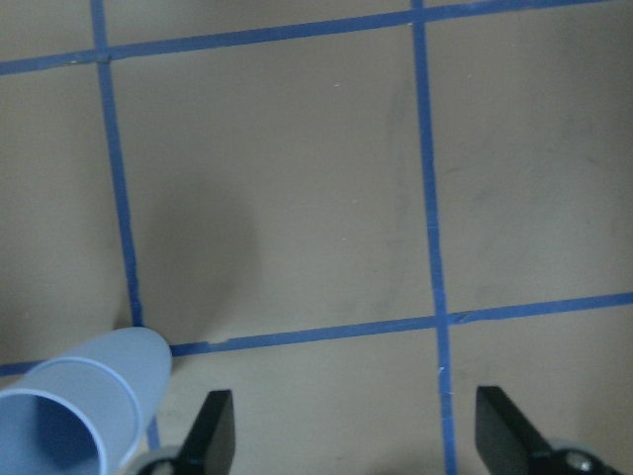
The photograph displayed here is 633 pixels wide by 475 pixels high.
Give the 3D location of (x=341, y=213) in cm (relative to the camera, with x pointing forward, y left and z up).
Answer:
(36.3, -1.9, 2.0)

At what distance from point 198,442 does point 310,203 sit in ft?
0.85

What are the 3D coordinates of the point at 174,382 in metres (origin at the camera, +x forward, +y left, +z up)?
(0.379, 0.118, -0.118)

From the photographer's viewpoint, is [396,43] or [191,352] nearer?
[396,43]

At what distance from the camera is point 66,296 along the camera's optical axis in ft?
1.21

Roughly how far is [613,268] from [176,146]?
1.185 ft

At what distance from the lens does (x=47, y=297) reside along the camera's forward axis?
370mm

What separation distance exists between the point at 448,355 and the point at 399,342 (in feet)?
0.14

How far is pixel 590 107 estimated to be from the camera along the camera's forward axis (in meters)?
0.35

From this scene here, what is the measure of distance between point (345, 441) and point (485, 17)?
354 millimetres

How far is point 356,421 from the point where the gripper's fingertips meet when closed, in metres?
0.24

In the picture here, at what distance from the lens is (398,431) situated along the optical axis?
384mm

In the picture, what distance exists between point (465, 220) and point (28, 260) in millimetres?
350

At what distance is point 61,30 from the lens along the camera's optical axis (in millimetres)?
344

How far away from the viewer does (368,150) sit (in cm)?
35.7

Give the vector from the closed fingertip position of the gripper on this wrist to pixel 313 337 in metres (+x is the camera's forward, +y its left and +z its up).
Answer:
(0.213, 0.016, -0.023)

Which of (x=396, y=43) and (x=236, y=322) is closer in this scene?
(x=396, y=43)

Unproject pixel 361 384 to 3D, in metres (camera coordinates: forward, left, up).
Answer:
(0.379, -0.036, -0.120)

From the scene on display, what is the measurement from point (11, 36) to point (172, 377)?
0.29 meters

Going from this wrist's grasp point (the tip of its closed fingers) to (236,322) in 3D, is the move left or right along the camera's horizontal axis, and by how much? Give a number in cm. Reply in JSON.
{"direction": "left", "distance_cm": 7.8}

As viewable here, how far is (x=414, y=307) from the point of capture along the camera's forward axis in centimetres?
37.2

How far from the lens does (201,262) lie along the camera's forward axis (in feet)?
1.20

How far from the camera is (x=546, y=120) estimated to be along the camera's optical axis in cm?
35.4

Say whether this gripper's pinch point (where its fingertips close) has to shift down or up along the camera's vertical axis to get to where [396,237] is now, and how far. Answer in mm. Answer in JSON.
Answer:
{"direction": "up", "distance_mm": 59}
